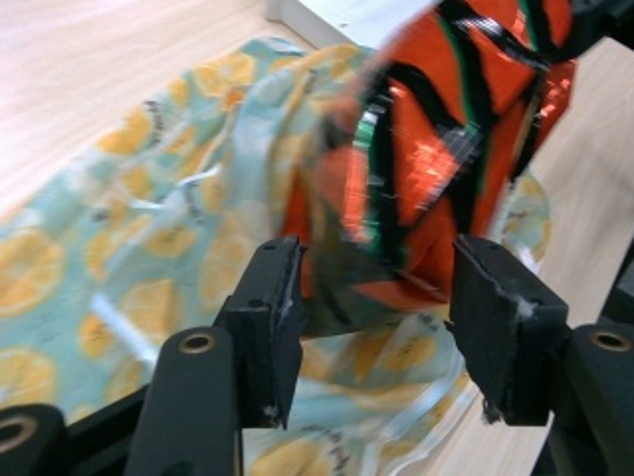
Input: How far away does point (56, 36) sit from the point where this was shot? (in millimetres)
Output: approx. 377 millimetres
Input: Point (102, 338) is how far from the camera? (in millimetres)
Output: approx. 246 millimetres
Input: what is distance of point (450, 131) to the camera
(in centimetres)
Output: approx. 13.1 centimetres
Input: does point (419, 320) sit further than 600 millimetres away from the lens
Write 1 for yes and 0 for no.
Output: 0
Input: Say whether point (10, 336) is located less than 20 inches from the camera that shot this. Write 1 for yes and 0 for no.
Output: 1
